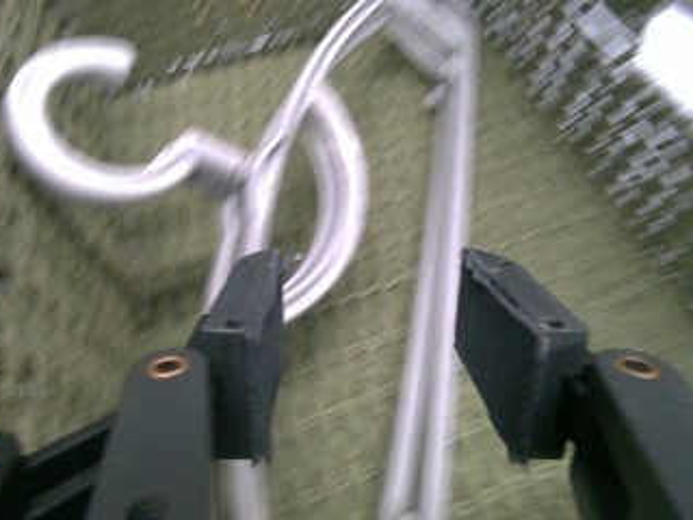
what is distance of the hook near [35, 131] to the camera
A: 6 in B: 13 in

A: 6 in

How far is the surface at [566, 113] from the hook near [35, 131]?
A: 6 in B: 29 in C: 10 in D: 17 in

C: 10 in

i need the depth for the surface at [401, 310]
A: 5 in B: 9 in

B: 9 in

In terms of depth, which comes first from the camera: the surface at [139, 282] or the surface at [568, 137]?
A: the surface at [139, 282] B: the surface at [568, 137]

A: the surface at [139, 282]

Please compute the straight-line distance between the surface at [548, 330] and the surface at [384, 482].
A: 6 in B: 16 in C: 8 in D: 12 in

A: 6 in

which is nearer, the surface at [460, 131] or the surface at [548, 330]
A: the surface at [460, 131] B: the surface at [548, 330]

B: the surface at [548, 330]

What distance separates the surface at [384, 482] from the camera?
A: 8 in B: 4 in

A: 8 in

